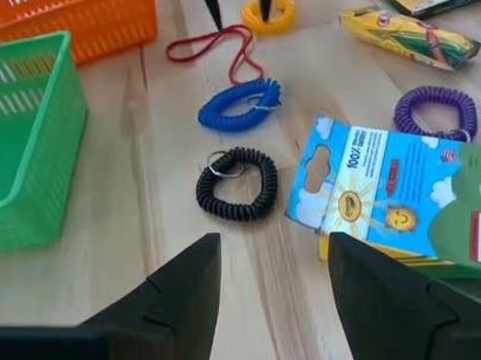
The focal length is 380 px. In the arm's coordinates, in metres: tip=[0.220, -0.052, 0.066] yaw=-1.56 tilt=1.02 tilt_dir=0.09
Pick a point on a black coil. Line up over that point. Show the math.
Black coil: pixel (238, 184)
Where the gripper would land: (290, 332)
Offset right in the picture: about -0.025 m
Offset up in the picture: about 0.088 m
Picture right, in the arm's axes = (cos(yaw), sin(yaw)) = (cos(-1.56), sin(-1.56)) = (0.011, -1.000)
Picture up, in the arm's axes = (-sin(yaw), cos(yaw)) = (1.000, 0.011)
Move = offset right * picture right + offset up * picture up = -0.025 * (0.011, -1.000) + 0.088 * (1.000, 0.011) = (0.088, 0.026) m
Target = tip + move = (0.220, -0.052) + (0.088, 0.026) = (0.308, -0.026) m
Length of the move = sqrt(0.088^2 + 0.026^2) = 0.092 m
Lined up before the move (within 0.02 m)? 0.092 >= 0.02, so no
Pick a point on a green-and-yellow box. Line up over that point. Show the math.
Green-and-yellow box: pixel (414, 206)
Where the gripper would land: (290, 332)
Offset right in the picture: about 0.062 m
Offset up in the picture: about 0.045 m
Picture right, in the arm's axes = (cos(yaw), sin(yaw)) = (cos(-1.56), sin(-1.56)) = (0.011, -1.000)
Picture up, in the arm's axes = (-sin(yaw), cos(yaw)) = (1.000, 0.011)
Move = offset right * picture right + offset up * picture up = 0.062 * (0.011, -1.000) + 0.045 * (1.000, 0.011) = (0.046, -0.062) m
Target = tip + move = (0.220, -0.052) + (0.046, -0.062) = (0.266, -0.114) m
Length of the move = sqrt(0.046^2 + (-0.062)^2) = 0.077 m
Lined up before the move (within 0.02 m)? 0.077 >= 0.02, so no
